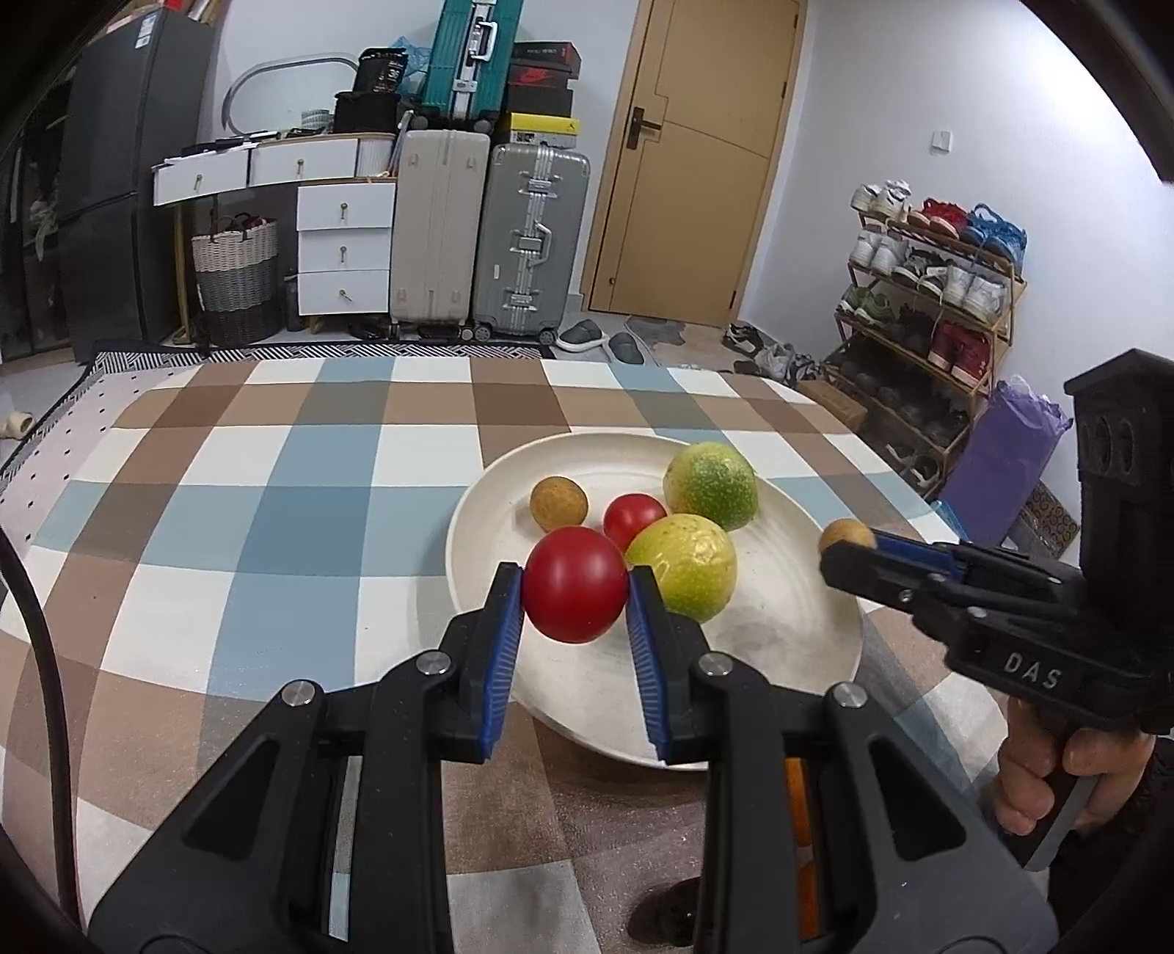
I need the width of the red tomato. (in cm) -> My estimate is 2.8 cm.
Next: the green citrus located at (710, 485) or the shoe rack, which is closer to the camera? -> The green citrus is closer.
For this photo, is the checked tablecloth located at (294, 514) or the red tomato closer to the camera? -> Looks like the red tomato.
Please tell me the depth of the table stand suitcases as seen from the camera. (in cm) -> About 164.6 cm.
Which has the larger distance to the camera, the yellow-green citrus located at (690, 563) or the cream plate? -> The cream plate.
